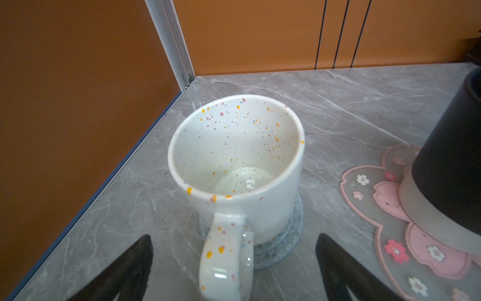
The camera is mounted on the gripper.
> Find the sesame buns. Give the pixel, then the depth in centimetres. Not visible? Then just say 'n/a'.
n/a
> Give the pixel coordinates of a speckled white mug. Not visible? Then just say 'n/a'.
(234,146)
